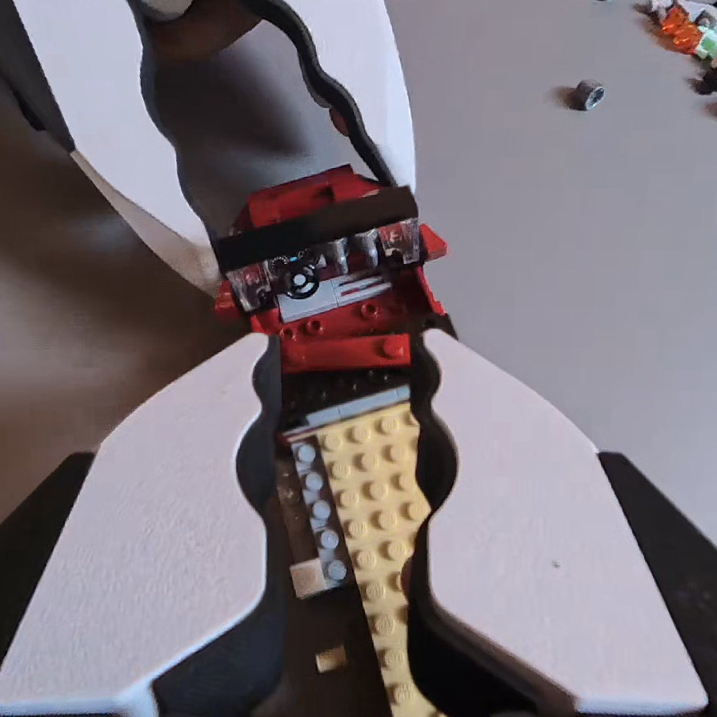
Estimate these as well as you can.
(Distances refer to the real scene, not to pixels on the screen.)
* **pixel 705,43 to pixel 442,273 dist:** 13 centimeters
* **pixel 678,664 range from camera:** 7 centimeters
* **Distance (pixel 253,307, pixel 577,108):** 15 centimeters
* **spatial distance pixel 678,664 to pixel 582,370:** 14 centimeters
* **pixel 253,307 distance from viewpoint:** 17 centimeters
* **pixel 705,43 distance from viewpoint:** 24 centimeters
